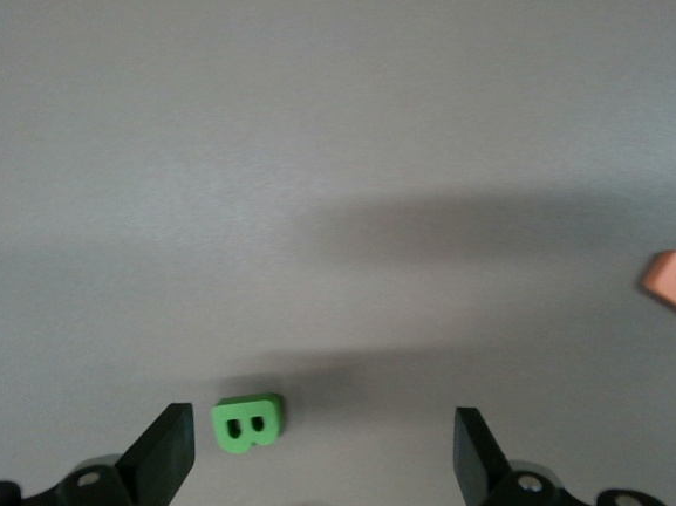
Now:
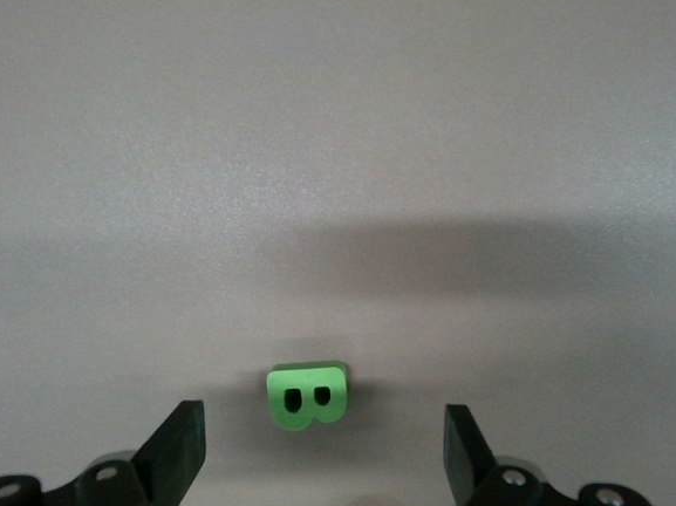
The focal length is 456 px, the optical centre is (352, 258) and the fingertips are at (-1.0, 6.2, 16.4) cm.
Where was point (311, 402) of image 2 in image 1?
[249, 429]
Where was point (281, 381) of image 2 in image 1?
[224, 413]
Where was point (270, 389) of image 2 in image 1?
[215, 419]
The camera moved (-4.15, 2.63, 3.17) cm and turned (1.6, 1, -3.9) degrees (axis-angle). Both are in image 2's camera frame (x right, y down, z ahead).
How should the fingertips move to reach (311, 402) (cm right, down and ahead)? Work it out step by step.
Same point in image 1: (249, 429)
Lens distortion: small
Corrected for the turn = (249, 429) rotated by (-1.6, -1, 3.9) degrees = (227, 437)
Shift in x = 227 - 311 = -84 px
Pixels from centre = 227 - 352 = -125 px
Depth = (focal length * move right - pixels from centre * move ahead) / shift = (456 * (-4.15) - (-125) * 3.17) / (-84) = (-1892.4 - (-396.25)) / (-84) = -1496.15 / (-84) = 17.8 cm
Right of the camera = (x - centre x) * depth / focal length = (311 - 352) * 17.8 / 456 = -1.6 cm
Down from the camera = (y - centre y) * depth / focal length = (402 - 258) * 17.8 / 456 = 5.6 cm
Offset = (right, down, depth) - fingertips = (-1.6, 5.6, 17.8) - (-1.0, 6.2, 16.4) = (-0.6, -0.6, 1.4) cm
Would the fingertips close on that exact spot? maybe
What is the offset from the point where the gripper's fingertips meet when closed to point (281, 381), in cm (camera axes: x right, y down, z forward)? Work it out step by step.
Same point in image 1: (224, 413)
Lens distortion: small
Corrected for the turn = (224, 413) rotated by (-1.6, -1, 3.9) degrees = (203, 419)
Shift in x = 203 - 281 = -78 px
Pixels from centre = 203 - 352 = -149 px
Depth = (focal length * move right - pixels from centre * move ahead) / shift = (456 * (-4.15) - (-149) * 3.17) / (-78) = (-1892.4 - (-472.33)) / (-78) = -1420.07 / (-78) = 18.2 cm
Right of the camera = (x - centre x) * depth / focal length = (281 - 352) * 18.2 / 456 = -2.8 cm
Down from the camera = (y - centre y) * depth / focal length = (381 - 258) * 18.2 / 456 = 4.9 cm
Offset = (right, down, depth) - fingertips = (-2.8, 4.9, 18.2) - (-1.0, 6.2, 16.4) = (-1.8, -1.3, 1.8) cm
Would the fingertips close on that exact spot? no
